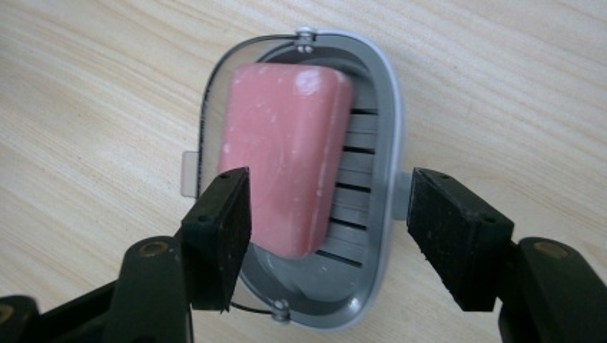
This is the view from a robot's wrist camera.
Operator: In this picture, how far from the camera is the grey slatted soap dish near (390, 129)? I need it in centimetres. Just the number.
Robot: 14.0
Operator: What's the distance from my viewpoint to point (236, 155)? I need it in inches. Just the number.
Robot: 6.4
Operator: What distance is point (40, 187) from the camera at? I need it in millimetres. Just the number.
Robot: 219
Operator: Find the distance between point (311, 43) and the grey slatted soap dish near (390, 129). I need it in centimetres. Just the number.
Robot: 6.4
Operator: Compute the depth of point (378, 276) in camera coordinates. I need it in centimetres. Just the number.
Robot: 14.0
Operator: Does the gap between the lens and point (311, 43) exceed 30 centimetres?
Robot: No.
